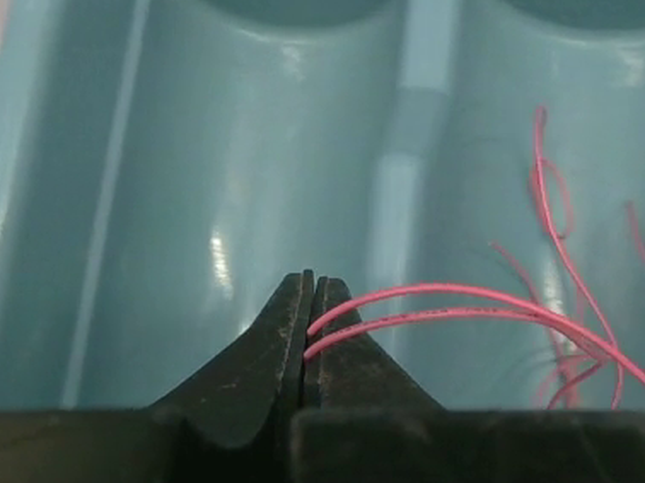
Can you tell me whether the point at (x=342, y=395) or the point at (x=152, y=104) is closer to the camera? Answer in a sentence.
Pretty sure it's the point at (x=342, y=395).

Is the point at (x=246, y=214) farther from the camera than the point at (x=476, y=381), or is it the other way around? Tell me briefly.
the point at (x=246, y=214)

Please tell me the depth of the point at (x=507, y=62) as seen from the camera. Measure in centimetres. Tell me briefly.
Around 23.9 cm.

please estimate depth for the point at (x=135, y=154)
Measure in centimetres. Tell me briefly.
Approximately 25.1 cm.

